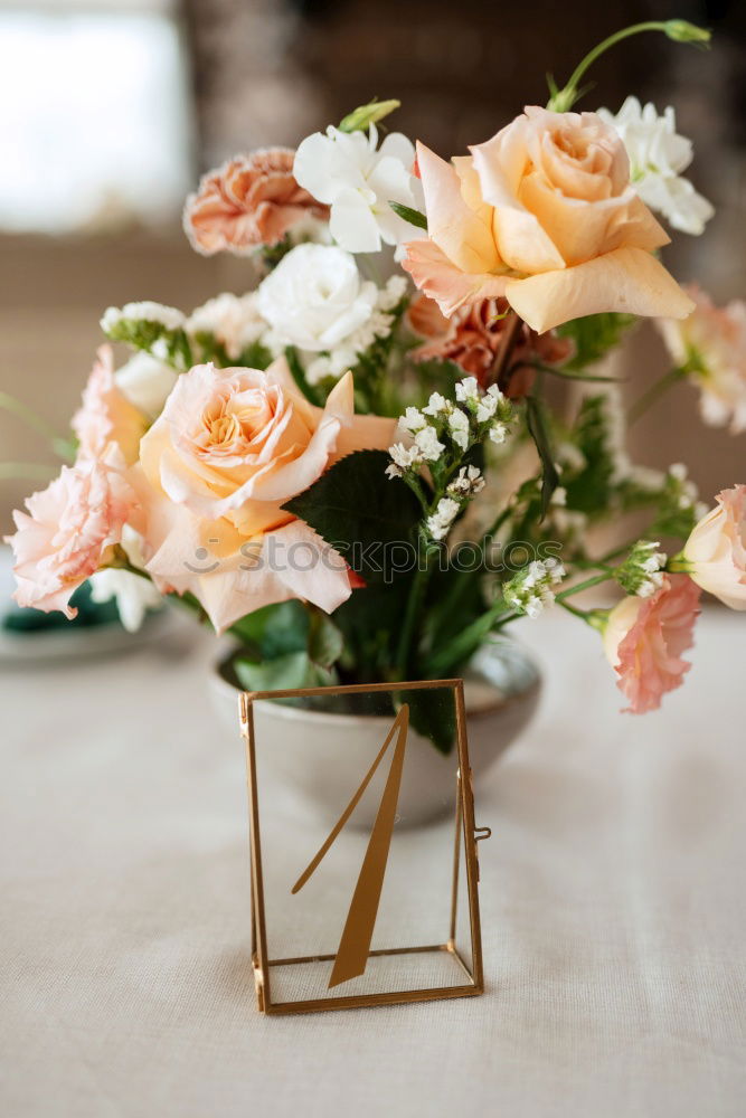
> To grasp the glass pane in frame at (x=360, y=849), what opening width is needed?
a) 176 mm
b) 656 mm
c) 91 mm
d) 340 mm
c
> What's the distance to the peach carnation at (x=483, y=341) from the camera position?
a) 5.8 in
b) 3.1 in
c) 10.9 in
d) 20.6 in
d
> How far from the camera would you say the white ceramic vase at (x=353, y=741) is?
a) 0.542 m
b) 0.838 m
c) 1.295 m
a
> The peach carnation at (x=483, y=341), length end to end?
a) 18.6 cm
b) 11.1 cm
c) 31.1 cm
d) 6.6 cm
d
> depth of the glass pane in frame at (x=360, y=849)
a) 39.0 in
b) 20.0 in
b
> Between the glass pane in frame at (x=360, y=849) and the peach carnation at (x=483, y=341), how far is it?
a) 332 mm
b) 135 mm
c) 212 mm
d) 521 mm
c
